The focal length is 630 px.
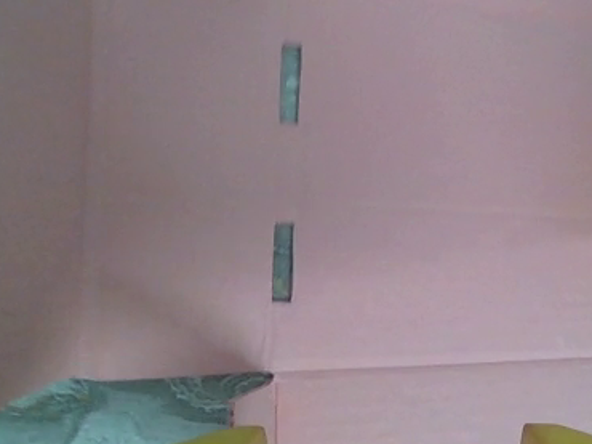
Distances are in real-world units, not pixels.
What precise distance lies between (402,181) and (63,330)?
0.297ft

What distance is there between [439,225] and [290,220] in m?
0.04

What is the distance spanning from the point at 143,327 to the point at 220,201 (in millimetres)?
35

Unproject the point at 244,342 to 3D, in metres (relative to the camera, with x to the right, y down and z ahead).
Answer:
(-0.013, 0.030, 0.160)

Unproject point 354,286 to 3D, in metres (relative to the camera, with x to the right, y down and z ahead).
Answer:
(0.016, 0.017, 0.166)

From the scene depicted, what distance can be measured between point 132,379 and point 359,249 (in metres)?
0.06

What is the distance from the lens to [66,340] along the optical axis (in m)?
0.15

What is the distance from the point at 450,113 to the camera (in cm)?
17.2

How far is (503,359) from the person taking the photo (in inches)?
6.93

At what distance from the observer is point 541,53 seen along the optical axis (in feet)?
0.58

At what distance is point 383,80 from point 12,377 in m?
0.11

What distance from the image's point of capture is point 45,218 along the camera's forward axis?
0.14m

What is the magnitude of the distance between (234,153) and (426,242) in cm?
5.7

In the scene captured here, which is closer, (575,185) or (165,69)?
(165,69)

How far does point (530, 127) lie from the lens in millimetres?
177

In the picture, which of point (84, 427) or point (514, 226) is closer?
point (84, 427)

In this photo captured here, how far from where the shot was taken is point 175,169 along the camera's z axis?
156mm

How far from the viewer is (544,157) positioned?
178 mm

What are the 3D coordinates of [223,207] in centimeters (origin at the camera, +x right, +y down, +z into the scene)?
(-1.7, -0.4, 15.9)

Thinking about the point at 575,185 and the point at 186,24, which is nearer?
the point at 186,24

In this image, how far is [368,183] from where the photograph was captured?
0.17 meters
